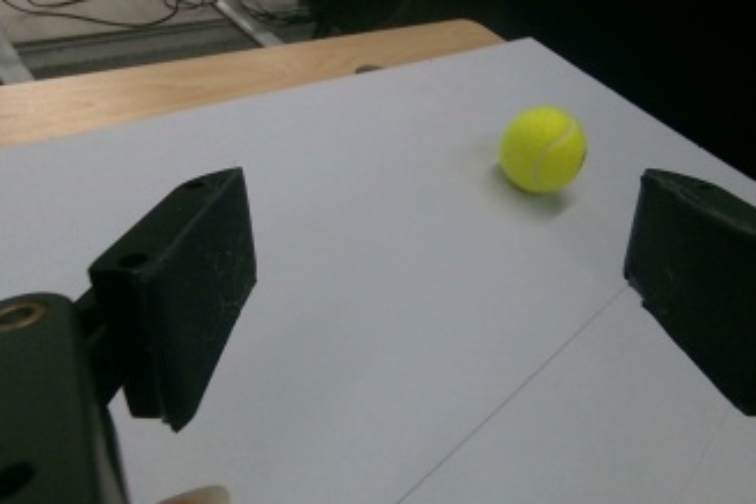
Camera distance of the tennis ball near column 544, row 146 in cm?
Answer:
The tennis ball near column 544, row 146 sits about 37 cm away.
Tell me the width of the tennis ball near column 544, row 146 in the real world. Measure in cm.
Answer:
The tennis ball near column 544, row 146: about 7 cm.
